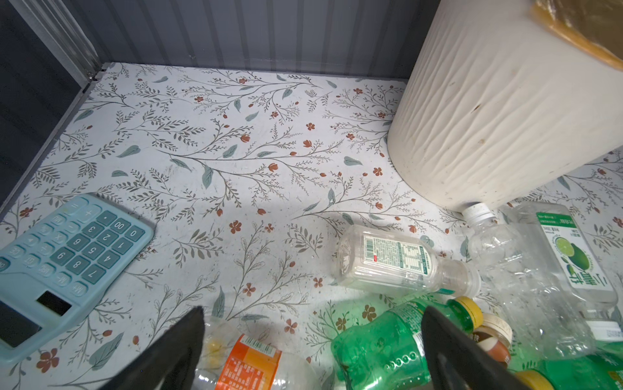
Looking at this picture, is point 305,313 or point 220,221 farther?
point 220,221

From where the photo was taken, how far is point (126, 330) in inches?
9.08

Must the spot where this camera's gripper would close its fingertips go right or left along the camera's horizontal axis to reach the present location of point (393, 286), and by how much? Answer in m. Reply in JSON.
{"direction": "right", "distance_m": 0.086}

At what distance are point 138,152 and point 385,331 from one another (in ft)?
1.33

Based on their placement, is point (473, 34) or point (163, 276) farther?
point (163, 276)

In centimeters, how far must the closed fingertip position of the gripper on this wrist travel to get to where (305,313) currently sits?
17.7

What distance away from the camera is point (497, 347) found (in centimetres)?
22.2

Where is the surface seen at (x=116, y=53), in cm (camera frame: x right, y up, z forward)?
(-40.5, 27.4, 45.3)

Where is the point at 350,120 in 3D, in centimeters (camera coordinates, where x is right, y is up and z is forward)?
(7.3, 13.2, 41.4)

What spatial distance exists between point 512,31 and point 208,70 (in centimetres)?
47.2

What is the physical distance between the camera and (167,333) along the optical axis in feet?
0.25

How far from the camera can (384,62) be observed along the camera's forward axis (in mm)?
498

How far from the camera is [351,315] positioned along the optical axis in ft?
0.84

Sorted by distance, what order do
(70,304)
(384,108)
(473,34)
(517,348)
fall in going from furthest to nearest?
(384,108)
(517,348)
(70,304)
(473,34)

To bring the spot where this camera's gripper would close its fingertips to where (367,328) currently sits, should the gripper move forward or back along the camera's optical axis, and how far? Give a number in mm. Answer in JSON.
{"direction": "forward", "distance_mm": 119}

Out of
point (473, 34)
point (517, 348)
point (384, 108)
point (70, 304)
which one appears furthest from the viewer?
point (384, 108)

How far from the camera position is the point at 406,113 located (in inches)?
12.53

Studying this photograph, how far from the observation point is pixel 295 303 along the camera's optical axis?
258 mm

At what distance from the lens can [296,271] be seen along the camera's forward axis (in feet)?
0.90

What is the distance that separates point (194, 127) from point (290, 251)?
26.0 centimetres

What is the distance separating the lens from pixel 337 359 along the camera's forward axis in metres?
0.20

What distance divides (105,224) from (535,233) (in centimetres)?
54.7

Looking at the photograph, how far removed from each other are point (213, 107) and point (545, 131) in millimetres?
449

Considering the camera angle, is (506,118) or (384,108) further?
(384,108)

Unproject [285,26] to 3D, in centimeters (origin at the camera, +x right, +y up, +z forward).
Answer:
(-5.1, 30.9, 42.8)

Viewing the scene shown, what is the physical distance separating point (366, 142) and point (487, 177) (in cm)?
18.4

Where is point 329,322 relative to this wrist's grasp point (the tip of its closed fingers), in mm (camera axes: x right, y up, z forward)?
(21, -85, 158)
